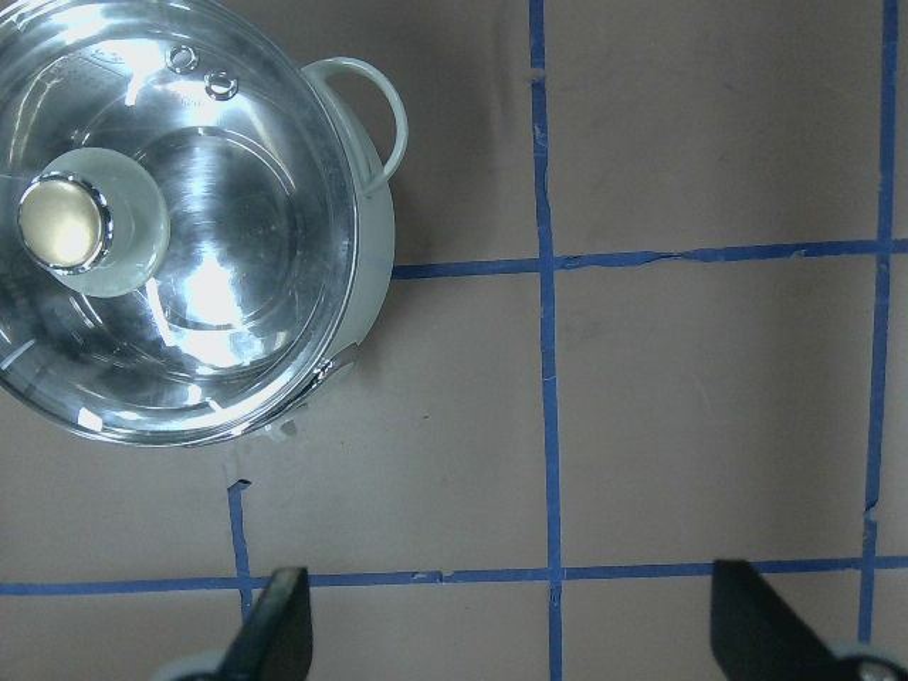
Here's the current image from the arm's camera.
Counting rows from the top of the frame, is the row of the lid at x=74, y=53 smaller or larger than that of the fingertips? smaller
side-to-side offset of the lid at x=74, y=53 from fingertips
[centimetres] left 21.6 cm
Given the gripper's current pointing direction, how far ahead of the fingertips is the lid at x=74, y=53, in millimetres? 210 mm
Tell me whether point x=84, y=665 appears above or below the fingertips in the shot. below
